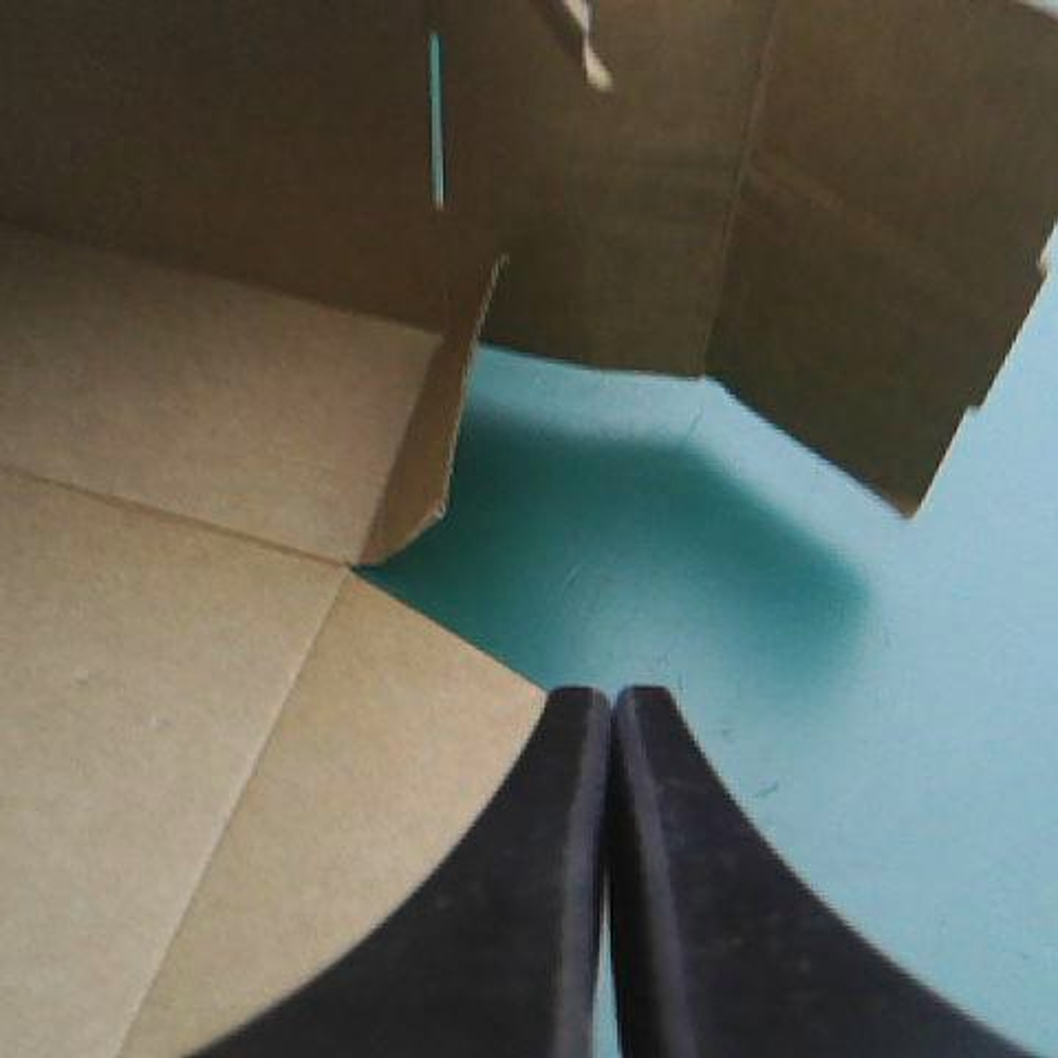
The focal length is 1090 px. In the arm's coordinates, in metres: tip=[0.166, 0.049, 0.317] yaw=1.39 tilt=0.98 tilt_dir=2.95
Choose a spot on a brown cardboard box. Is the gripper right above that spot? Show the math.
Brown cardboard box: at (190, 296)
Going straight down, the gripper lands: below the picture
Gap right in the picture ≈ -0.161 m
Gap up in the picture ≈ 0.263 m
Picture right, in the arm's axes = (cos(yaw), sin(yaw)) = (cos(1.39), sin(1.39)) = (0.180, 0.984)
Picture up, in the arm's axes = (-sin(yaw), cos(yaw)) = (-0.984, 0.180)
Move = gap right × picture right + gap up × picture up = -0.161 × (0.180, 0.984) + 0.263 × (-0.984, 0.180) = (-0.288, -0.111) m
Target = tip + move = (0.166, 0.049) + (-0.288, -0.111) = (-0.122, -0.062) m
Distance to move = √((-0.288)² + (-0.111)²) = 0.309 m
Lined up (within 0.02 m)? 0.309 ≥ 0.02, so no
